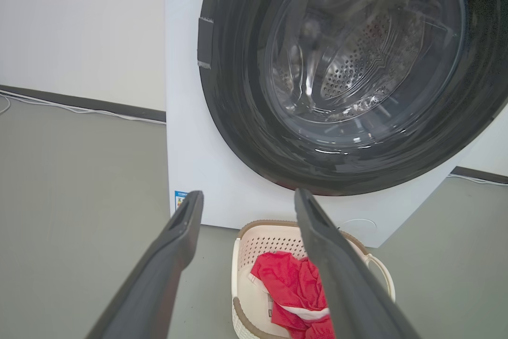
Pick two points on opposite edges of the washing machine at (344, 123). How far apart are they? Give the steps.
Physical size: about 61.0 cm
Endpoints: (167, 123), (489, 123)
Size in the image = 489 - 167 = 322 px
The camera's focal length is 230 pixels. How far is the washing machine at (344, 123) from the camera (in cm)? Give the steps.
Depth = focal length * physical size / size in the image = 230 * 61.0 / 322 = 43.6 cm
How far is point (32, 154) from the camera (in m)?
0.746
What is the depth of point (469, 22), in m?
0.320
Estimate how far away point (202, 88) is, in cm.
40.8
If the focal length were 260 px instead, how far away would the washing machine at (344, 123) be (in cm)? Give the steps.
Depth = focal length * physical size / size in the image = 260 * 61.0 / 322 = 49.3 cm
